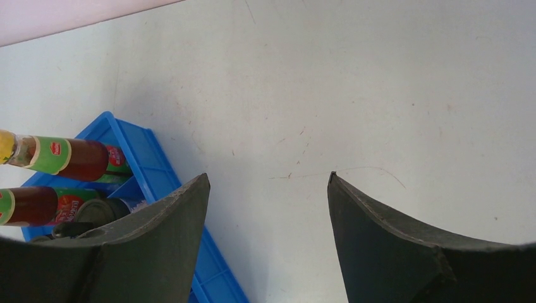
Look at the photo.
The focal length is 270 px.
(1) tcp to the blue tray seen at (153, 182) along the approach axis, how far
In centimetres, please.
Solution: About 10.3cm
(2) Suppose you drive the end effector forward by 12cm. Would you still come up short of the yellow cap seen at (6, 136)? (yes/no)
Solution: No
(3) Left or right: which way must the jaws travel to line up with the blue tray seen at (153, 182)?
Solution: Left
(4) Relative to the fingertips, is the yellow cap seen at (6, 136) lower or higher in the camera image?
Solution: Higher
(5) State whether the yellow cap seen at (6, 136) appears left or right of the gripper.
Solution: Left
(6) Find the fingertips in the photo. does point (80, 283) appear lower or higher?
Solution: Lower
